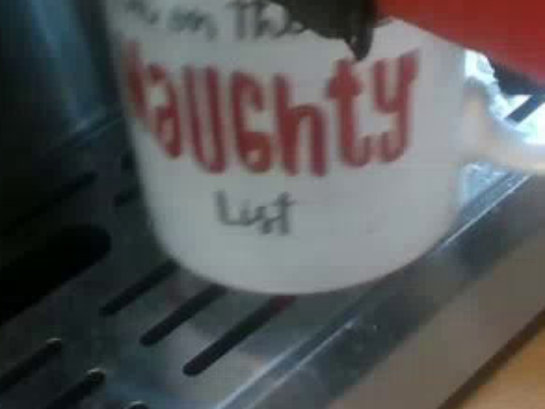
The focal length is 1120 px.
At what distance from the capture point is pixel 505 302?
0.293 metres

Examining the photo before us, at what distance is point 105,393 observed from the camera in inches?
9.95

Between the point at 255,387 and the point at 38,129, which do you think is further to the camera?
the point at 38,129

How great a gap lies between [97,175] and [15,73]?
0.036m

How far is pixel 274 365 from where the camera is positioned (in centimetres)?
25.7

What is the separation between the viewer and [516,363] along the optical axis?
32.5 centimetres

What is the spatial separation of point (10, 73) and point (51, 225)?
0.043 meters

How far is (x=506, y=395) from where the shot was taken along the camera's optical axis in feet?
1.036

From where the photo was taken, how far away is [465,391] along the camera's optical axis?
1.042 feet

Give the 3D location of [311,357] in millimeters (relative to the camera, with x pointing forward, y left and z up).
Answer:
(258, -9, -35)

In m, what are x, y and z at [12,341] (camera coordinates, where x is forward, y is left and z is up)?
(0.268, 0.062, -0.033)

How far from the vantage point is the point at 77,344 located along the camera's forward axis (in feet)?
0.870

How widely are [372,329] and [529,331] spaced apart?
8.6 centimetres

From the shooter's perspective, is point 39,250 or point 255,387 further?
point 39,250

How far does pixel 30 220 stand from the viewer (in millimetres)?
304

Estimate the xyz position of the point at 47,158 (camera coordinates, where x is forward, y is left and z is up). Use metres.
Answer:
(0.325, 0.065, 0.013)

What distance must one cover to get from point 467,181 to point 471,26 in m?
0.183

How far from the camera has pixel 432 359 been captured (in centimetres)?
27.7

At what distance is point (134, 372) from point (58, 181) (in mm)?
81
